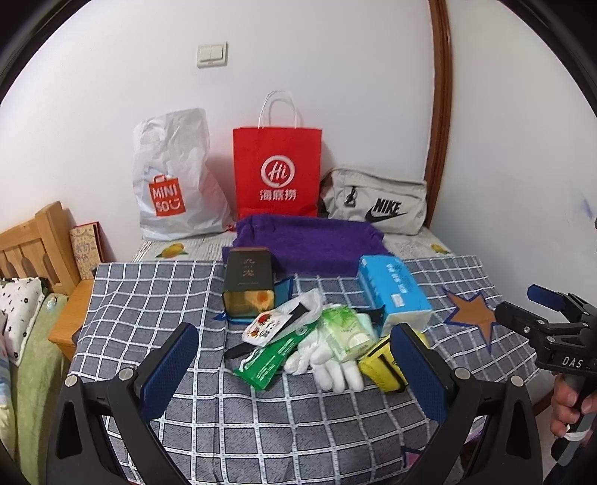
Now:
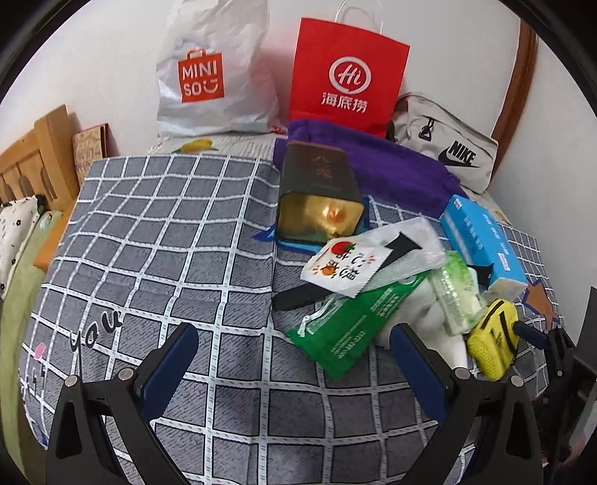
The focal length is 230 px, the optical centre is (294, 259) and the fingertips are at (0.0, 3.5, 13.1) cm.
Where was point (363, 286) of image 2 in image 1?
[269, 340]
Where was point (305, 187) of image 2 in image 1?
[235, 286]
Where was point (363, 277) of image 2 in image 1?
[271, 334]
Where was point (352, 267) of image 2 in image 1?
[266, 329]
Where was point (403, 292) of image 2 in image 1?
[297, 339]
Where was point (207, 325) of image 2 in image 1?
[190, 369]
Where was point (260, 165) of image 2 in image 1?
[216, 267]
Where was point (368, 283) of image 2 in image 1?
[273, 338]
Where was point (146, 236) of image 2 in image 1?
[149, 322]
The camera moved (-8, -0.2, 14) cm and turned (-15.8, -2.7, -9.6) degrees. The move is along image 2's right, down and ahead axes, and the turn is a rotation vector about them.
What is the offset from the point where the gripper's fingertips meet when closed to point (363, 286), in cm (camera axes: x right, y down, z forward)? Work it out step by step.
In image 1: (269, 340)
Lens distortion: small
Without the rotation = (269, 340) rotated by (15.8, 2.7, 9.6) degrees = (274, 270)
Disparity in x = 274 - 363 = -89 px
Pixels from centre = 274 - 294 = -20 px
Depth = (focal length · move right - pixels from centre · move ahead) / disparity = (230 · (-8) - (-20) · 14) / (-89) = (-1840 - (-280)) / (-89) = -1560 / (-89) = 17.5 cm
Right of the camera ≈ 5.4 cm
Down from the camera ≈ 2.1 cm
Offset = (right, down, depth) - fingertips = (5.4, 2.1, 17.5) - (0.0, 3.5, 13.1) = (5.4, -1.4, 4.4) cm
Between the fingers? no
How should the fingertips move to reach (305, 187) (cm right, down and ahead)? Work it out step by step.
In image 1: (235, 286)
Lens distortion: too large to triangulate
Depth ≈ 19.5 cm
Right of the camera ≈ 0.9 cm
Down from the camera ≈ -6.4 cm
Offset = (right, down, depth) - fingertips = (0.9, -6.4, 19.5) - (0.0, 3.5, 13.1) = (0.9, -9.9, 6.4) cm
Between the fingers? no
